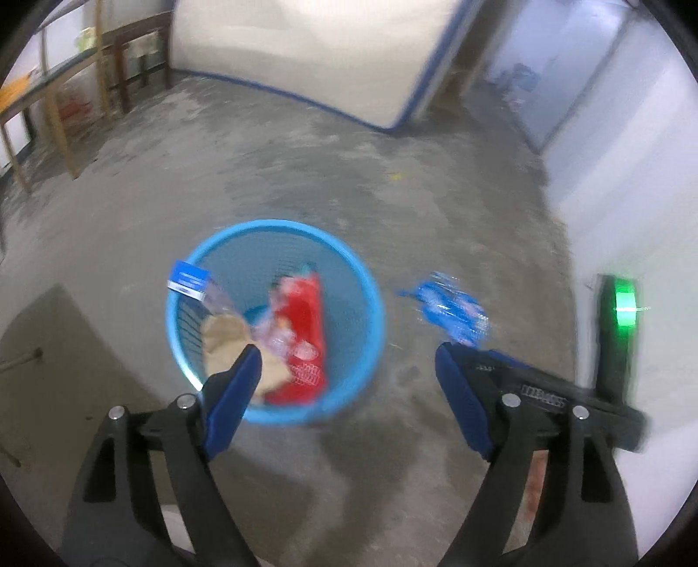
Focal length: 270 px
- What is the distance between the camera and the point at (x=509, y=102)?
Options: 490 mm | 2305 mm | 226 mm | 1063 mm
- 2305 mm
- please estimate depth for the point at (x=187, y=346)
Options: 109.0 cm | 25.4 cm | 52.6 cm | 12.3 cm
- 25.4 cm
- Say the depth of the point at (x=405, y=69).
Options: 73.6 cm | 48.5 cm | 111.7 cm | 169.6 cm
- 73.6 cm
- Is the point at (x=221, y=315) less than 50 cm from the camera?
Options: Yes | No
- Yes
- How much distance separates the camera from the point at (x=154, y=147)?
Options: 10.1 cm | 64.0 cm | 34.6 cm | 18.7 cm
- 64.0 cm
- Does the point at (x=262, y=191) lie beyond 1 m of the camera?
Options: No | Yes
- No
